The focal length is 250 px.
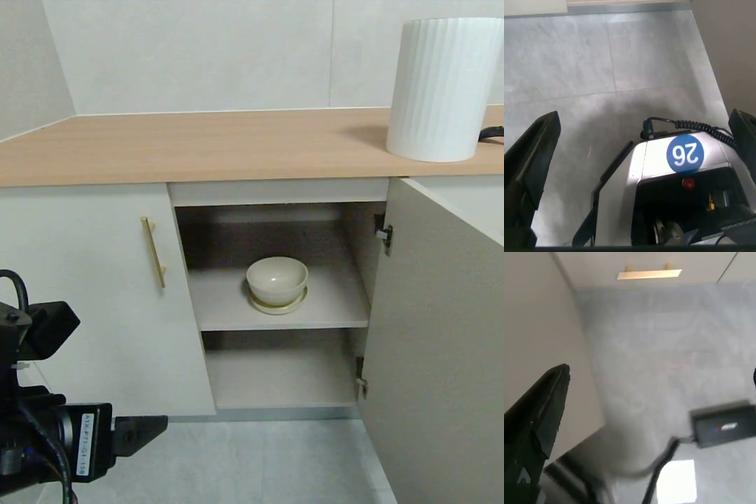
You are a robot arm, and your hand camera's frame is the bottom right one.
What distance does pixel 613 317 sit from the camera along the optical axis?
2.442 ft

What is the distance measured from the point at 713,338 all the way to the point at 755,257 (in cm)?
26.9

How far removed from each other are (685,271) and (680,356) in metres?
0.264

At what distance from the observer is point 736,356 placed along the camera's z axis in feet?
2.495

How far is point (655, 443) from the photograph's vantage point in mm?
750

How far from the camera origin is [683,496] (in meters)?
0.722

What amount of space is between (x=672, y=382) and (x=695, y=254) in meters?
0.374

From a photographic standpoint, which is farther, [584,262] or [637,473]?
[637,473]

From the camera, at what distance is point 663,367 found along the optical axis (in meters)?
0.767

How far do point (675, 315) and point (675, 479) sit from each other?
0.500 metres

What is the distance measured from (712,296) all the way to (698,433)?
0.418 m

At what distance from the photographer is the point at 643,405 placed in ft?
2.499

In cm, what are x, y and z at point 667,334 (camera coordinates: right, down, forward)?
(11.8, -13.5, 76.1)

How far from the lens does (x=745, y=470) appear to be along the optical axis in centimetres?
71.8

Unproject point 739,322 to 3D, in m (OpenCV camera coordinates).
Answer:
(0.349, -0.179, 0.757)

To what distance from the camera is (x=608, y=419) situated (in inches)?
30.01

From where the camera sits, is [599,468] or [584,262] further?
[599,468]

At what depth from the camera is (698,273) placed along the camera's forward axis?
0.601 m

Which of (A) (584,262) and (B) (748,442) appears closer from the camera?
(A) (584,262)

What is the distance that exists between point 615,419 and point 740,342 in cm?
46.5

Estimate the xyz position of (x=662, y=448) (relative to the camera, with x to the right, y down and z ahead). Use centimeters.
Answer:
(10.1, 21.5, 74.7)
